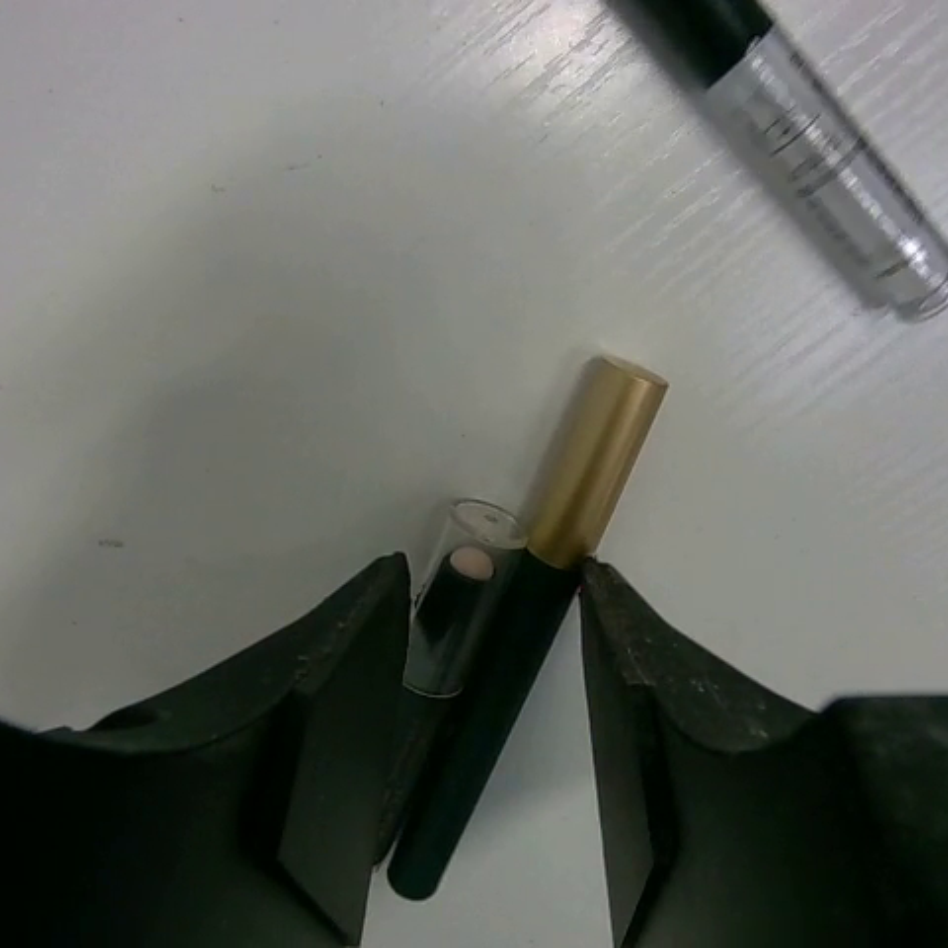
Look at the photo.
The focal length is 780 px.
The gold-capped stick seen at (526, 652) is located 1.7 cm from the end effector's fingertips.
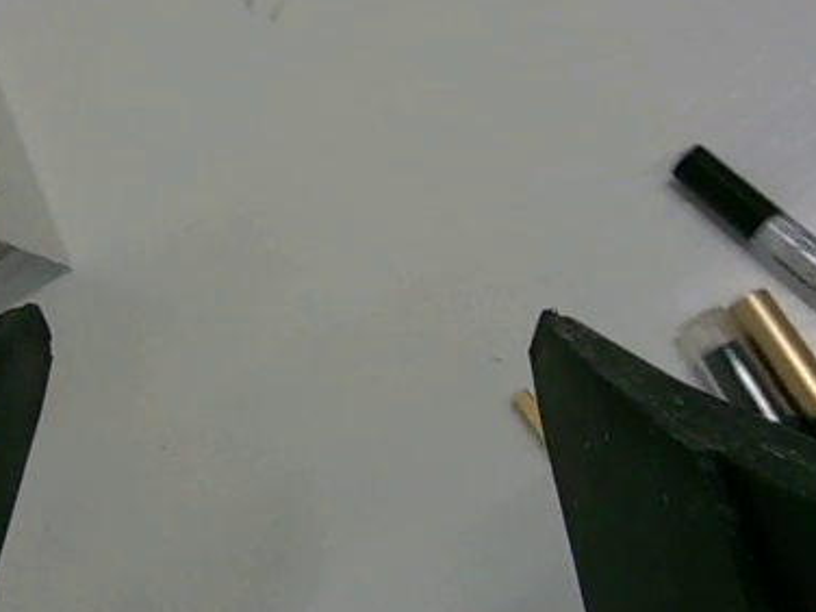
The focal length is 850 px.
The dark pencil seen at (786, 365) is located 17.6 cm from the end effector's fingertips.
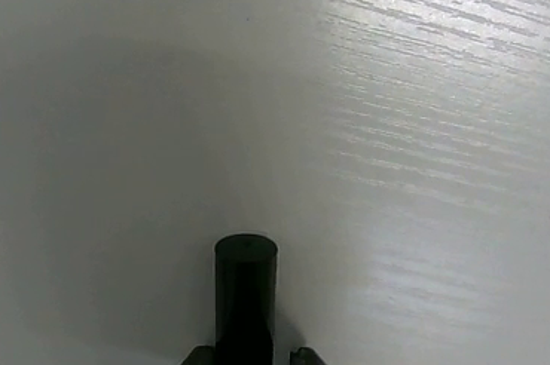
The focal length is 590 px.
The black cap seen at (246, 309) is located 2.4 cm from the end effector's fingertips.
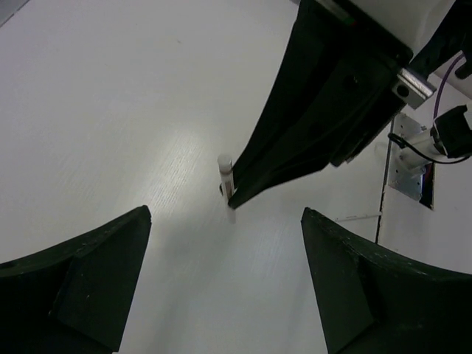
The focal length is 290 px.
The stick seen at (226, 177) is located 5.3 cm from the end effector's fingertips.
